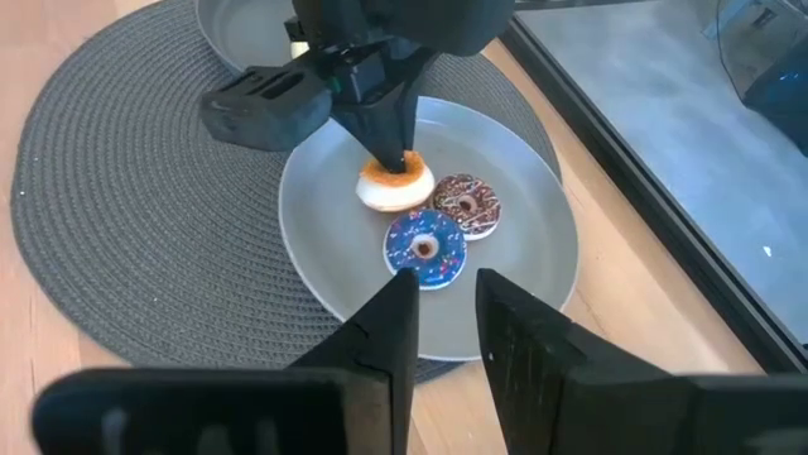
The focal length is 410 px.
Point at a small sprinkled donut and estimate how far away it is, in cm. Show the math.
Pixel: (424, 242)
Edge pixels: (389, 227), (462, 267)
Size in the image = √((462 - 389)² + (267 - 227)²) = 83 px
Physical size ≈ 4.9 cm
Distance from the camera = focal length × physical size / size in the image = 410 × 4.9 / 83 = 24.2 cm
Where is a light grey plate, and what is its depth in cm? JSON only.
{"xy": [332, 229], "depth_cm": 25.6}
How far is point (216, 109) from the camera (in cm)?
17.4
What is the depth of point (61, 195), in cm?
23.3
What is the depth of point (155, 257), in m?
0.227
